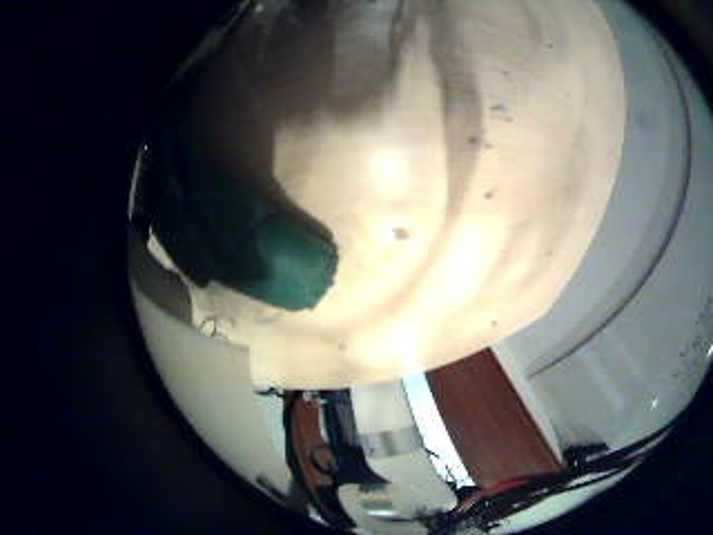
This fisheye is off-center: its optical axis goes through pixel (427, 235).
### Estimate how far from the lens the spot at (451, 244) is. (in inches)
Approx. 3.3 inches.

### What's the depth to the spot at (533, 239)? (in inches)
Approx. 4.2 inches.

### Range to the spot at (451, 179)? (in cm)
Approx. 6.5 centimeters.

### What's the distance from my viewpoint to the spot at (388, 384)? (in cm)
Approx. 21.1 centimeters.

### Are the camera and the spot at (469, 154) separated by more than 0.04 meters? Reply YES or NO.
YES.

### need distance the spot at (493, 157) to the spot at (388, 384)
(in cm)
Approx. 32.8 centimeters.

